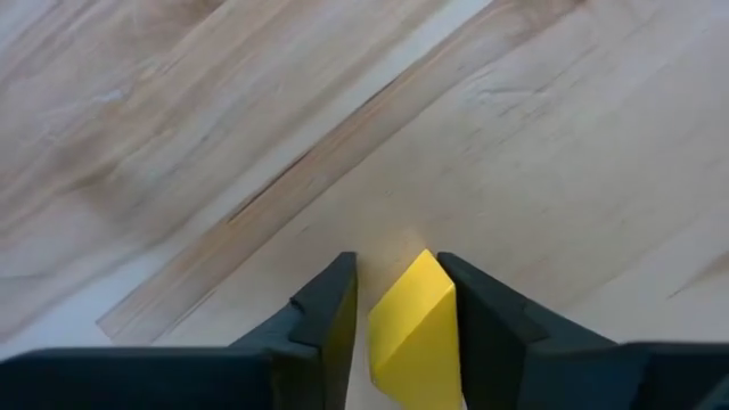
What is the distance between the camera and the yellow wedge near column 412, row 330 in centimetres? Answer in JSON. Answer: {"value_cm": 8.2}
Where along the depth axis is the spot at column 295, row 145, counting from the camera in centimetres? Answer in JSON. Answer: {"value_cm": 10.2}
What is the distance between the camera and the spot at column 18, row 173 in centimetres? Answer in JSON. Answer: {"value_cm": 10.1}
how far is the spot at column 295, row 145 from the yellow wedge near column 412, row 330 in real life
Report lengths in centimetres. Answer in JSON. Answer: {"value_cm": 5.7}
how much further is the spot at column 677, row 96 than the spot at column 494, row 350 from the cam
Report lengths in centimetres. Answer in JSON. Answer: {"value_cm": 3.3}
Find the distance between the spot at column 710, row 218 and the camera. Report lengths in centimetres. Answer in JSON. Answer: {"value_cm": 10.8}
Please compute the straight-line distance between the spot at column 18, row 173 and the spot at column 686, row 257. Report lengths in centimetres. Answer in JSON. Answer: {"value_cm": 19.4}
